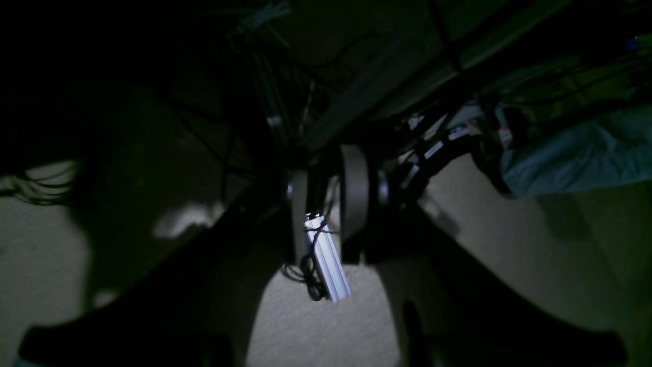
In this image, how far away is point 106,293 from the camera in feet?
1.84

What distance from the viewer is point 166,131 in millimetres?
617

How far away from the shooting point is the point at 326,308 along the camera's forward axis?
2.336 ft

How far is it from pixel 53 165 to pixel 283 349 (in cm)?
63.4

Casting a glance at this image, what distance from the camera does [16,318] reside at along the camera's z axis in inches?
19.64

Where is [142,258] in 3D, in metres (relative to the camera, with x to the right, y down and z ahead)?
(-0.403, 0.152, 0.586)

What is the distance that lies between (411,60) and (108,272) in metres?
0.69

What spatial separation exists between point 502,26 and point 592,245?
1516mm

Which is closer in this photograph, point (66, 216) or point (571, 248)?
point (66, 216)

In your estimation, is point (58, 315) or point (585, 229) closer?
point (58, 315)

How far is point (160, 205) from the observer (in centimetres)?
60.4

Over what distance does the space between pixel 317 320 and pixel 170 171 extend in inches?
19.77

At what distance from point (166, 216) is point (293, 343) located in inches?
16.73

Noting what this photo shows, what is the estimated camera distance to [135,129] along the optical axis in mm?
600

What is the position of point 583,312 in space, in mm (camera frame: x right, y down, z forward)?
(1069, 531, 1150)

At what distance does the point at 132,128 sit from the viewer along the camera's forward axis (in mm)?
598

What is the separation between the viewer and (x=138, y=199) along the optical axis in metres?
0.59

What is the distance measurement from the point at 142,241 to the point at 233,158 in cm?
26.0

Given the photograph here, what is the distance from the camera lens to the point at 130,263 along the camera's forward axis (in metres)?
0.58

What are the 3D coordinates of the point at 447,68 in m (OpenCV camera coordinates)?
(0.091, -0.093, 0.216)

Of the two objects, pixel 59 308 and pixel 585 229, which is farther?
pixel 585 229
